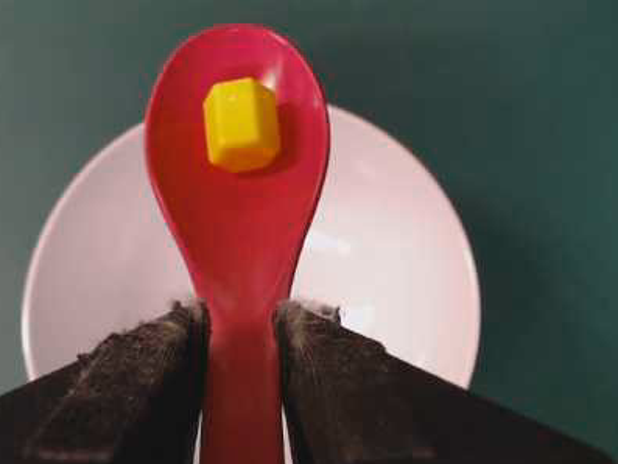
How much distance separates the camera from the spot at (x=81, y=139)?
About 43.4 cm from the camera.

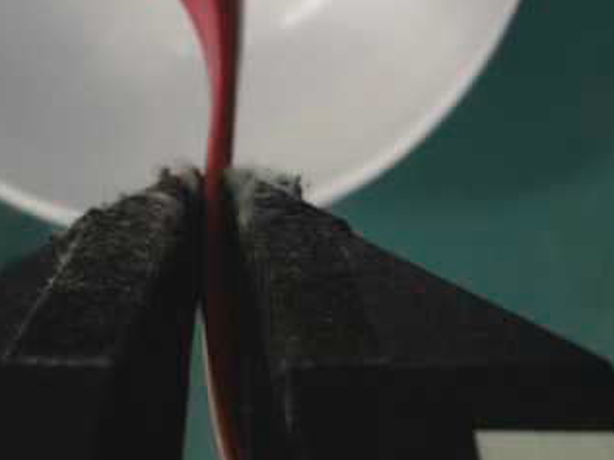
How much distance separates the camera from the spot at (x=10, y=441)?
About 8.0 cm from the camera.

